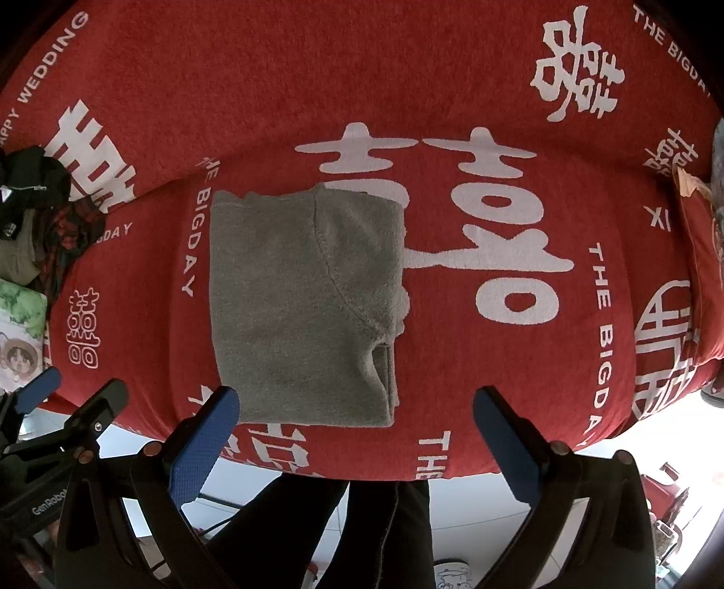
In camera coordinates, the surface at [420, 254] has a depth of 323 millimeters.
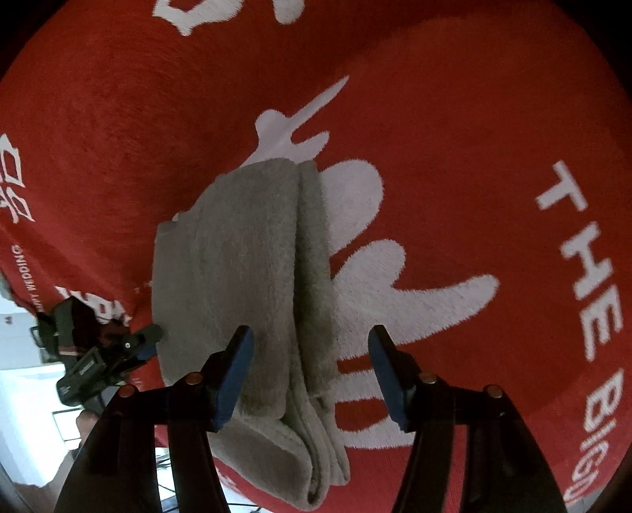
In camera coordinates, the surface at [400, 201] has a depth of 129 millimeters.
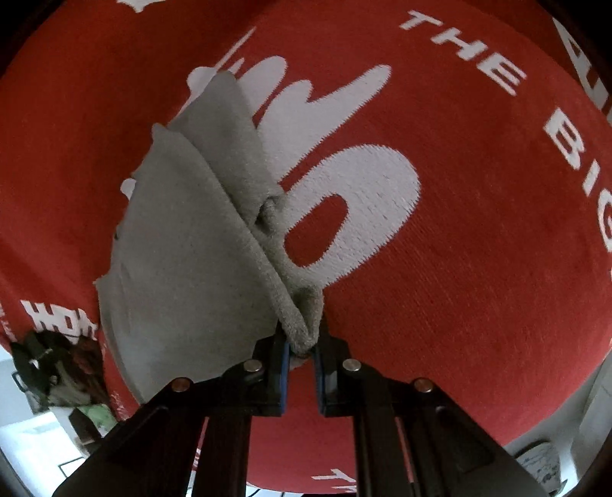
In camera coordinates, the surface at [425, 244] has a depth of 112 millimeters.
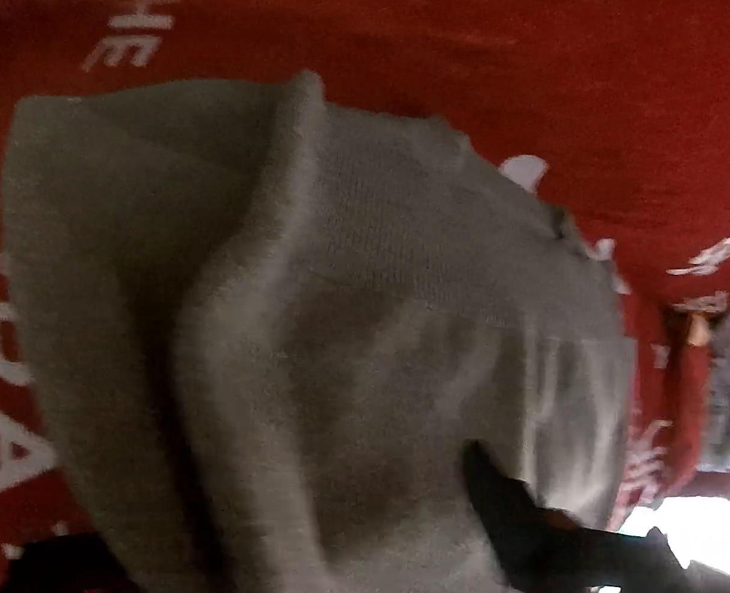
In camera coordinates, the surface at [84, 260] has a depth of 82 millimeters.
